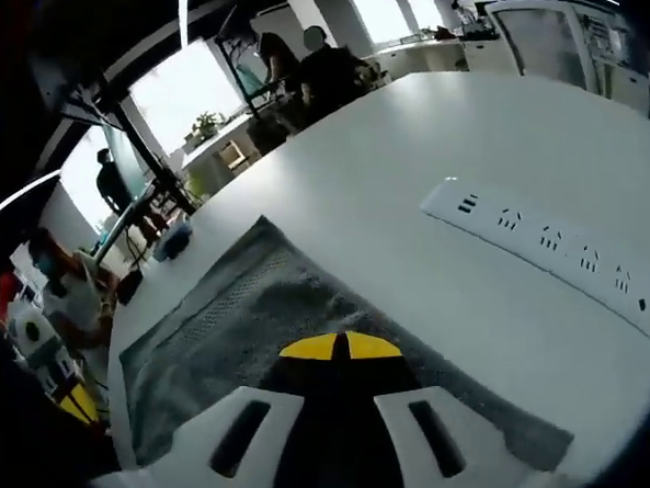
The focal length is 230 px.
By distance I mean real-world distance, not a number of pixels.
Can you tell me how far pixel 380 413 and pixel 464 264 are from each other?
0.438 ft

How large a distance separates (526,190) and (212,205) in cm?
54.7

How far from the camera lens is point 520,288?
113 millimetres

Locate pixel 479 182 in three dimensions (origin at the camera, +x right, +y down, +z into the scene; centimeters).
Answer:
(15.5, -5.9, 18.9)

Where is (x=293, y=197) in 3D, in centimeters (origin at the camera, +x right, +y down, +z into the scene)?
(-4.5, -6.5, 32.1)

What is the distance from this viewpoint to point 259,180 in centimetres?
43.6

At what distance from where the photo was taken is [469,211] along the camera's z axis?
0.575 ft

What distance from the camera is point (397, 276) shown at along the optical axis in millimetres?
170

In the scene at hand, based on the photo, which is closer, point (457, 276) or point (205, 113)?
point (457, 276)

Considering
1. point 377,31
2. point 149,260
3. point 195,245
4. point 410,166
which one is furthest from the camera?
point 377,31

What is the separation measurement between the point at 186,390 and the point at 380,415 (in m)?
0.21

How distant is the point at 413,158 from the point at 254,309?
9.94 inches

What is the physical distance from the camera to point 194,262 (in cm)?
32.9

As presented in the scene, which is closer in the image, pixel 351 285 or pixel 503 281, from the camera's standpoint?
pixel 503 281

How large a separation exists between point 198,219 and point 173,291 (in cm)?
19.9

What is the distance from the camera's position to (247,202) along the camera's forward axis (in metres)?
0.39

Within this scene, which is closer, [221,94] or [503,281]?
[503,281]

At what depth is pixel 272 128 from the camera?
1864 mm

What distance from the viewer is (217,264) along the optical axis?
285 millimetres

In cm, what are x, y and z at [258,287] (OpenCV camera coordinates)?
(-6.8, 4.5, 22.6)

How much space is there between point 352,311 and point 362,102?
1.925 feet

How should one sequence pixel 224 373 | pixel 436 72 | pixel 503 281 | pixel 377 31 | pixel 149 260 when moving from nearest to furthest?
1. pixel 503 281
2. pixel 224 373
3. pixel 149 260
4. pixel 436 72
5. pixel 377 31

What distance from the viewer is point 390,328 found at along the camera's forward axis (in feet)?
0.47
